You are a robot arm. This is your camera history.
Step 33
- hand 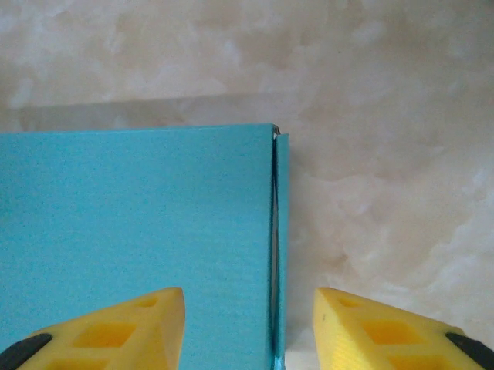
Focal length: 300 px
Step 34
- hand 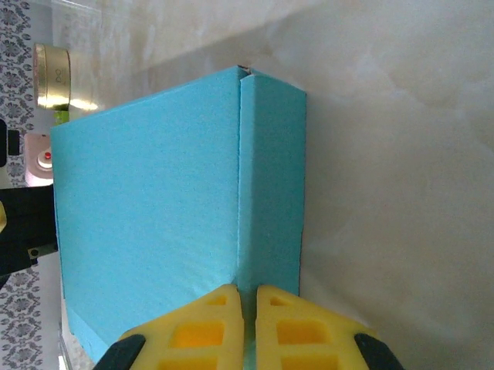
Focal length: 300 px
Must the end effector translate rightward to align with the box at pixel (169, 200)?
no
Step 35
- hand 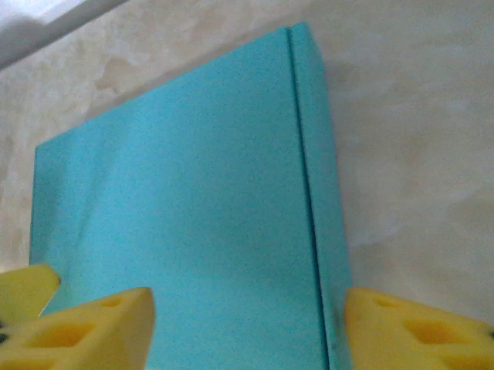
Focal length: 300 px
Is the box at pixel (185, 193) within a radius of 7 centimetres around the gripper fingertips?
yes
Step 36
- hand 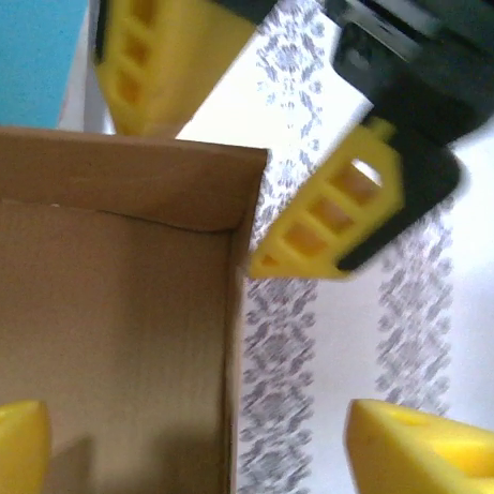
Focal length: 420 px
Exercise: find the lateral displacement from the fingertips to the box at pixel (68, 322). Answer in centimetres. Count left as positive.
5
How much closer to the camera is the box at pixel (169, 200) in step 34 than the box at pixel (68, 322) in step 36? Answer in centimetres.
4
